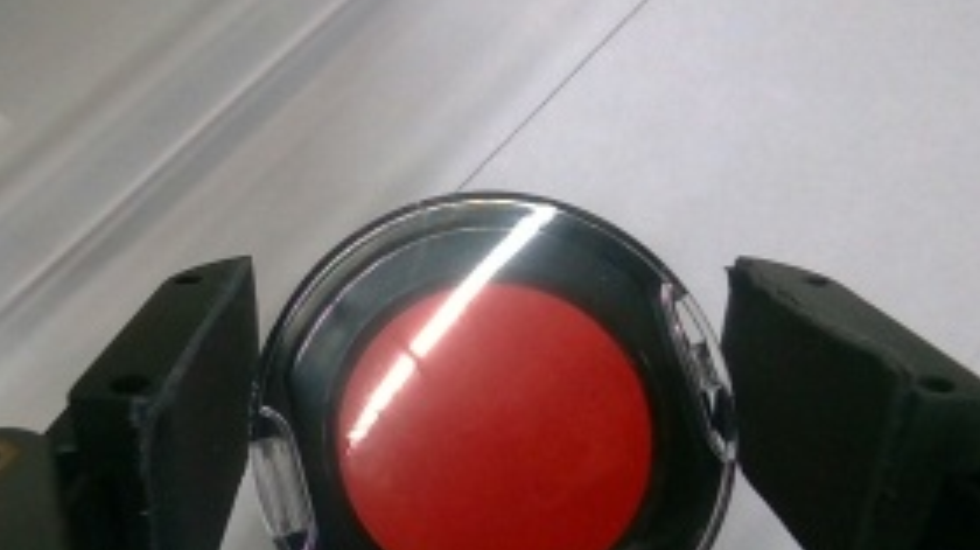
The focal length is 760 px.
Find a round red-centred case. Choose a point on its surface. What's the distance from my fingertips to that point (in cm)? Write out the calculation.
Where the fingertips would meet: at (474, 345), depth ≈ 10.8 cm
Round red-centred case: at (495, 411), depth ≈ 8.9 cm
Ahead = object depth - fingertip depth = 8.9 - 10.8 = -1.9 cm
Right of the fingertips ≈ 0.2 cm
Down from the fingertips ≈ 0.8 cm
Total distance = sqrt(ahead^2 + right^2 + down^2) = sqrt((-1.9)^2 + 0.2^2 + 0.8^2) = 2.1 cm
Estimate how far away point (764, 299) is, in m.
0.096
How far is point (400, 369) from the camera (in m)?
0.090
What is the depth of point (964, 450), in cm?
7.3
